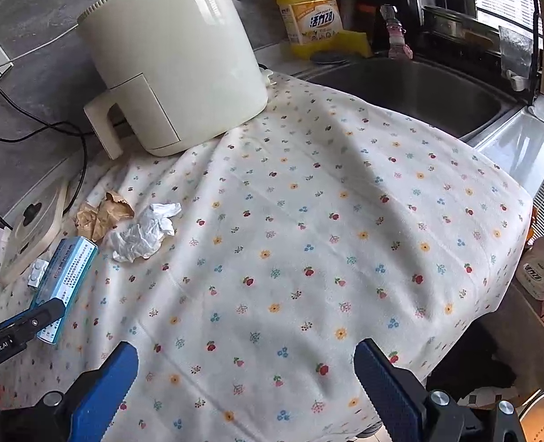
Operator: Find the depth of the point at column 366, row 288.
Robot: about 0.176 metres
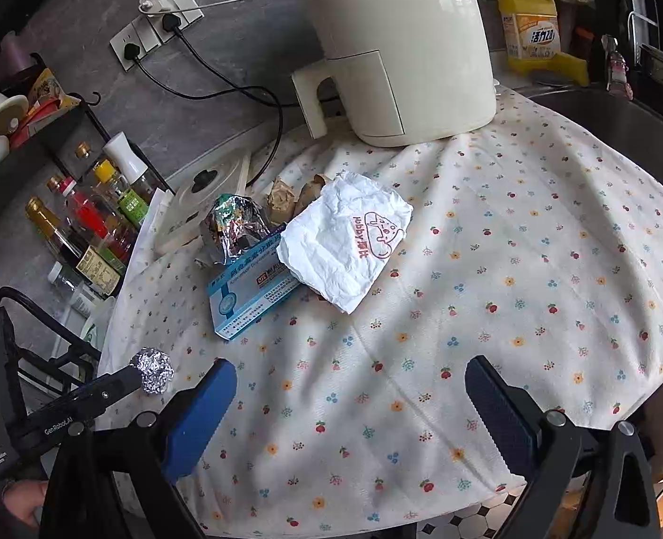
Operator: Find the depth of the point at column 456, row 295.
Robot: about 0.192 metres
